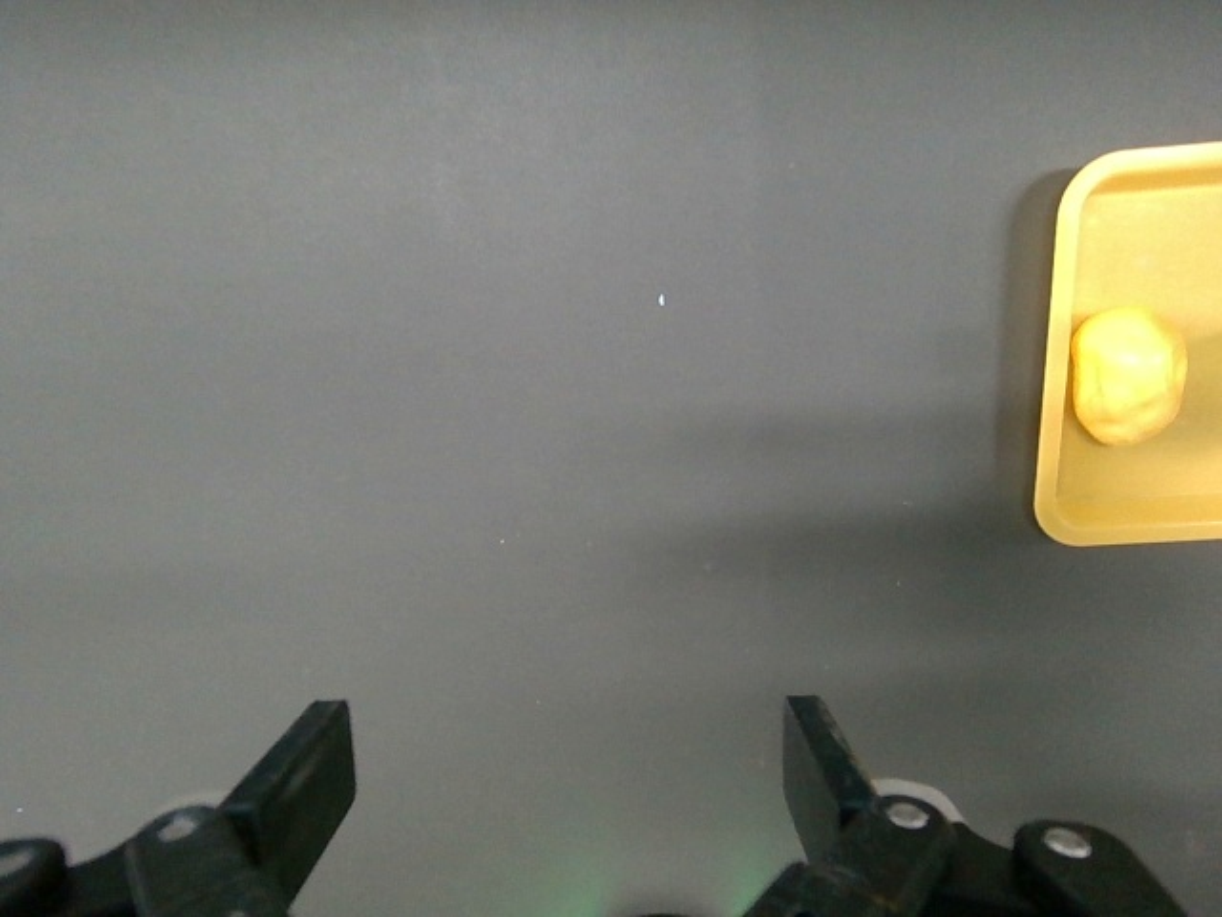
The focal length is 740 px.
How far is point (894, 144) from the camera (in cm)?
48.4
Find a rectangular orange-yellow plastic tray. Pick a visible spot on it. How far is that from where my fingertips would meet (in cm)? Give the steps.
Where the fingertips would meet: at (570, 746), depth ≈ 16.4 cm
Rectangular orange-yellow plastic tray: at (1138, 220), depth ≈ 48.6 cm
Ahead = object depth - fingertip depth = 48.6 - 16.4 = 32.2 cm
Right of the fingertips ≈ 35.6 cm
Down from the fingertips ≈ -22.5 cm
Total distance = sqrt(ahead^2 + right^2 + down^2) = sqrt(32.2^2 + 35.6^2 + (-22.5)^2) = 53.0 cm
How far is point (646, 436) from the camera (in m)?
0.55
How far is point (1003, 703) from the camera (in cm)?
58.9
